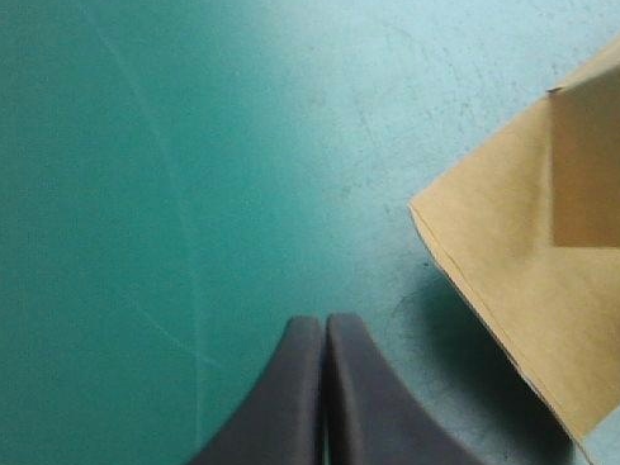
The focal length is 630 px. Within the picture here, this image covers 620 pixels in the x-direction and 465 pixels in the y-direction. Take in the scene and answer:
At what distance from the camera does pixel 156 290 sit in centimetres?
43.7

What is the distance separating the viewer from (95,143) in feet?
1.580

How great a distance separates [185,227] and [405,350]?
0.573 feet

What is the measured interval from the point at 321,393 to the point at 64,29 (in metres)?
0.511

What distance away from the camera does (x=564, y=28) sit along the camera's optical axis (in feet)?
1.537

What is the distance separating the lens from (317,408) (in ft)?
0.305

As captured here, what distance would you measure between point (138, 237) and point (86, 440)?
0.445 feet

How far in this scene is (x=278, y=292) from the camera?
42.8cm

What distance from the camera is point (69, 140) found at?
0.486m

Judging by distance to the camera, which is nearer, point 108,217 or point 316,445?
point 316,445

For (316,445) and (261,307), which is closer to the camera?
(316,445)

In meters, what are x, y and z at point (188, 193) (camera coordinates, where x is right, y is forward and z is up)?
(-0.089, 0.458, 0.029)

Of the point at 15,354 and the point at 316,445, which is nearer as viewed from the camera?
the point at 316,445

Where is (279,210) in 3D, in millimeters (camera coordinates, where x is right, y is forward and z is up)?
(-22, 446, 15)

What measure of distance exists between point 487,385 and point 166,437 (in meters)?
0.202

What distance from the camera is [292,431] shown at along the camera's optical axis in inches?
3.13

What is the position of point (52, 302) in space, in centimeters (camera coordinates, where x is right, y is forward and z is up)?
(-17.8, 44.2, -4.8)

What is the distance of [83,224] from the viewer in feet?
1.508

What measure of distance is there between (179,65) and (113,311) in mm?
200

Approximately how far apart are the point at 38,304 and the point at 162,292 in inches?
3.44

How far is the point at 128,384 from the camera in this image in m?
0.418
